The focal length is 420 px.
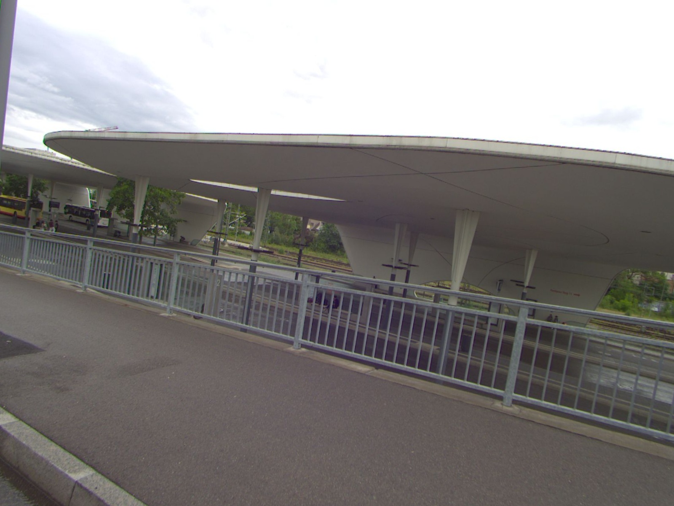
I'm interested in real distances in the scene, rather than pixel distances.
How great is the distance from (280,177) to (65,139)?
10861mm

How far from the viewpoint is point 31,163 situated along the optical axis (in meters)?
33.3

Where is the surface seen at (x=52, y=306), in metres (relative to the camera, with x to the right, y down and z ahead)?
(-4.31, 0.79, 6.25)

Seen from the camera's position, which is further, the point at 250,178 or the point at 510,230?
the point at 510,230

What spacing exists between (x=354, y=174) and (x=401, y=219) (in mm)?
12313

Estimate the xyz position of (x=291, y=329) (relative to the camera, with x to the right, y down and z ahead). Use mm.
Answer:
(-2566, 4147, 23224)

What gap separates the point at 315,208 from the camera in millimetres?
29299

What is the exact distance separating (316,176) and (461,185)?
15.6 feet

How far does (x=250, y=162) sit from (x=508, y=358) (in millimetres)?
19277

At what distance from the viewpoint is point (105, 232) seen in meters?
64.0

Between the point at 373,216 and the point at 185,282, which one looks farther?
the point at 373,216

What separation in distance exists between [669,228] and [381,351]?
13.4 metres

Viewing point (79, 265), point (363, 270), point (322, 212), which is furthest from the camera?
point (363, 270)

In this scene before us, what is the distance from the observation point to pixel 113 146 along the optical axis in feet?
56.9

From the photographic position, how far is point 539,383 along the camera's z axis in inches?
792

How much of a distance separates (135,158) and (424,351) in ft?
56.5

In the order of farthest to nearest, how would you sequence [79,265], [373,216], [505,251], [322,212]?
1. [505,251]
2. [322,212]
3. [373,216]
4. [79,265]

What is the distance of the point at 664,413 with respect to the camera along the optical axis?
1822cm

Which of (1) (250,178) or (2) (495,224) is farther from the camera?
(2) (495,224)

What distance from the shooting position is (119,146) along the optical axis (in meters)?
17.0

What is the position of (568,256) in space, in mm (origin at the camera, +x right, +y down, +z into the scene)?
(17601, 236, 31823)

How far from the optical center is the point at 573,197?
10377 millimetres

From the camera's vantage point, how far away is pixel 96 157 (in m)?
20.2
